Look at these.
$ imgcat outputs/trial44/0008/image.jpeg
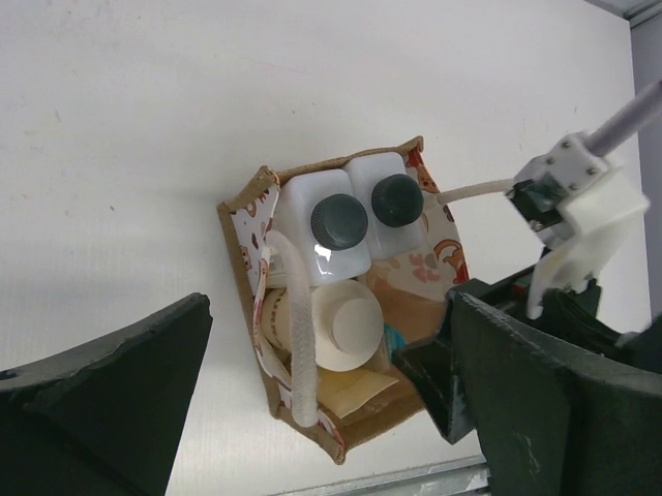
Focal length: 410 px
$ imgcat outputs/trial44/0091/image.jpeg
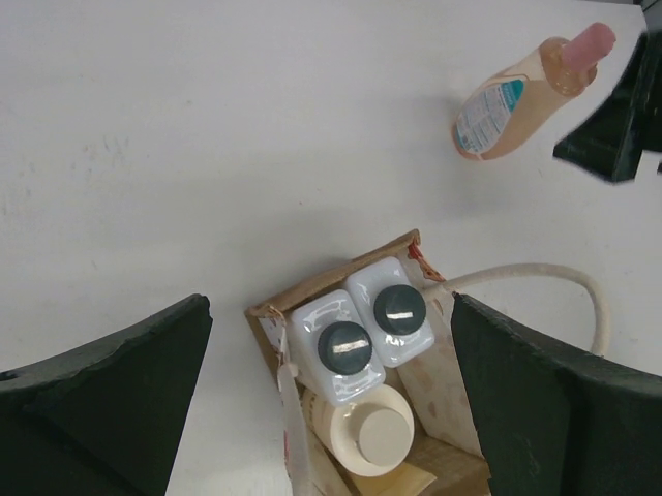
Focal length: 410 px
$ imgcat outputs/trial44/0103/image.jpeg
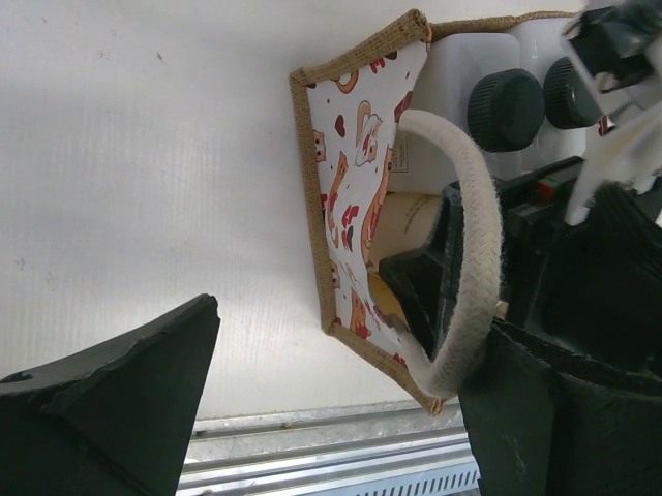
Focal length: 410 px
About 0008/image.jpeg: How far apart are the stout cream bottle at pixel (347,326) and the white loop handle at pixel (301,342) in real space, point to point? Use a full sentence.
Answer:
The vector from the stout cream bottle at pixel (347,326) to the white loop handle at pixel (301,342) has a length of 11.0 centimeters.
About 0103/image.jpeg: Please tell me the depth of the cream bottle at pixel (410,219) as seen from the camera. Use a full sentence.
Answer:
The cream bottle at pixel (410,219) appears at a camera distance of 23.5 centimeters.
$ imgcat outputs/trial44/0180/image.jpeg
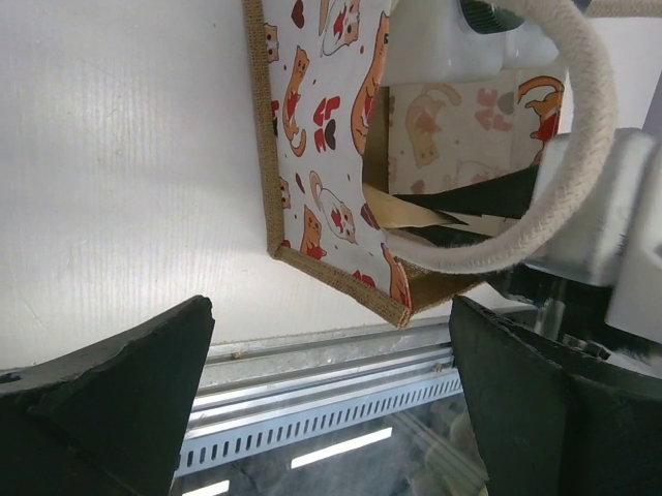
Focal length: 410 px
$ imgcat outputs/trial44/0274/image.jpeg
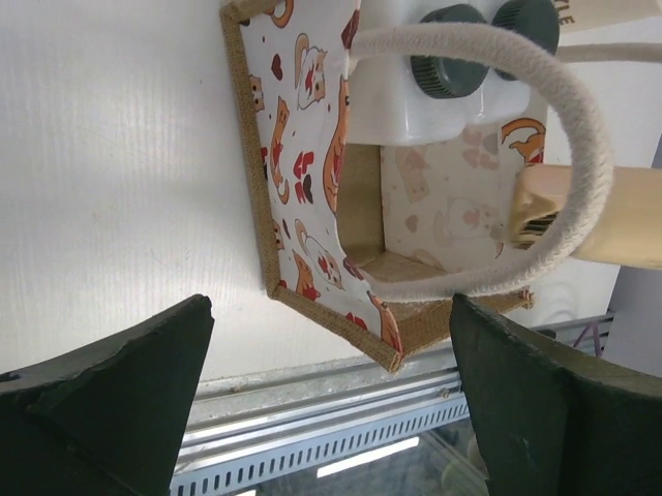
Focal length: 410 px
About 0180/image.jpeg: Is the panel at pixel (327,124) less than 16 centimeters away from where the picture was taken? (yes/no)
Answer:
No.
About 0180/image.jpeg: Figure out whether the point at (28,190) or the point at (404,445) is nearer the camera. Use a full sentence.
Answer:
Depth-wise, of the point at (404,445) and the point at (28,190), the nearer is the point at (28,190).
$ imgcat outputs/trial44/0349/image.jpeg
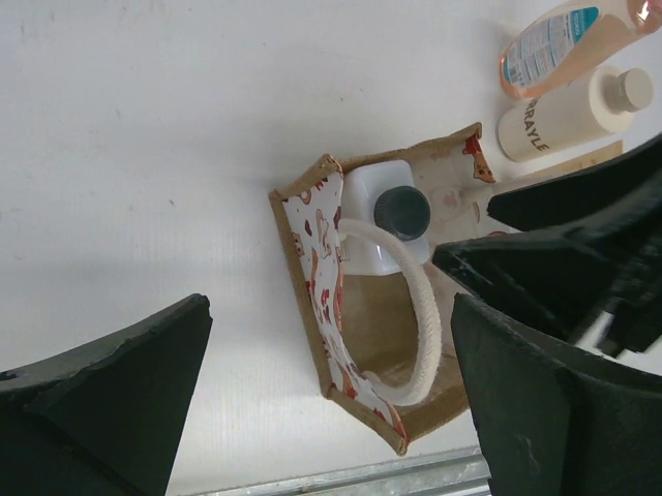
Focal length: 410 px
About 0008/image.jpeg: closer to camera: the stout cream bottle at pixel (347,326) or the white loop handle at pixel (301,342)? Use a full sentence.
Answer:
Comparing how far the stout cream bottle at pixel (347,326) and the white loop handle at pixel (301,342) are from the camera, the nearer is the white loop handle.
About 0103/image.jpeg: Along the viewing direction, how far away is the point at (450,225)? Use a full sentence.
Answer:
The camera sees the point at (450,225) at a depth of 15.1 centimeters.
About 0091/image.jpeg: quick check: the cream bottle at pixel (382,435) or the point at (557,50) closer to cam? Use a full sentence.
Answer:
Between the cream bottle at pixel (382,435) and the point at (557,50), the one that comes first in depth is the cream bottle at pixel (382,435).
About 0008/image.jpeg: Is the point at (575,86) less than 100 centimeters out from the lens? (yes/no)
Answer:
Yes.
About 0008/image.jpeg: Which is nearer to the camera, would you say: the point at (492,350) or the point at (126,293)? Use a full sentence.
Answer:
Weighing the point at (492,350) against the point at (126,293) for camera distance, the nearer is the point at (492,350).
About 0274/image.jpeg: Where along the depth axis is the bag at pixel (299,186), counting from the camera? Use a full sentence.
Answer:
The range from the camera to the bag at pixel (299,186) is 23.0 centimeters.
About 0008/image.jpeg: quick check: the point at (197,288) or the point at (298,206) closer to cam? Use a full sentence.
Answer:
Comparing the point at (197,288) with the point at (298,206), the nearer to the camera is the point at (298,206).
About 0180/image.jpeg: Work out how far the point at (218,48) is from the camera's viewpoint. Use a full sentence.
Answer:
The distance between the camera and the point at (218,48) comes out to 27.2 centimeters.
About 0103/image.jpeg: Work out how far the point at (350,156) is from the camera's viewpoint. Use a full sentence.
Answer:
The picture puts the point at (350,156) at a depth of 28.0 centimeters.
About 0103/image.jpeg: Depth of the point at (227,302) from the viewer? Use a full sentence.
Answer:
The camera sees the point at (227,302) at a depth of 32.5 centimeters.
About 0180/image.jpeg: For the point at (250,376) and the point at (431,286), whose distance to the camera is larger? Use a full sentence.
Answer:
Out of the point at (250,376) and the point at (431,286), the one further from the camera is the point at (250,376).
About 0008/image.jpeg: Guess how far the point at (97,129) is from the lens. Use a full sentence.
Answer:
The estimated depth of the point at (97,129) from the camera is 36.4 centimeters.
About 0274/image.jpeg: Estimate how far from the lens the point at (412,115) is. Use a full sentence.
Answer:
Along the camera's viewing axis, the point at (412,115) is 17.8 centimeters out.
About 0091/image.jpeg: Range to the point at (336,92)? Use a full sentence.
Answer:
The camera sees the point at (336,92) at a depth of 50.2 centimeters.
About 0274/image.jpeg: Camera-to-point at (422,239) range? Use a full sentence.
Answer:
From where the picture was taken, the point at (422,239) is about 34.6 centimeters away.
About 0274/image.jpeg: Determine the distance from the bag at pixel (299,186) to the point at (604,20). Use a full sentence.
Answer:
As the crow flies, the bag at pixel (299,186) to the point at (604,20) is 33.2 centimeters.
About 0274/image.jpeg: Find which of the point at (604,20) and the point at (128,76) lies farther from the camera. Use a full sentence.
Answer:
Between the point at (604,20) and the point at (128,76), the more distant from the lens is the point at (604,20).
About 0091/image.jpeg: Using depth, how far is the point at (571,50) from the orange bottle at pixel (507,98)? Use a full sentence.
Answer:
Taking depth into account, the point at (571,50) and the orange bottle at pixel (507,98) are 7.3 centimeters apart.
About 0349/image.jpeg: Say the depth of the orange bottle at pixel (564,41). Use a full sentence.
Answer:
In camera coordinates, the orange bottle at pixel (564,41) has a depth of 42.9 centimeters.
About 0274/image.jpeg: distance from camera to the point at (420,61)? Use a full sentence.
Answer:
Judging by eye, the point at (420,61) is 16.4 centimeters from the camera.
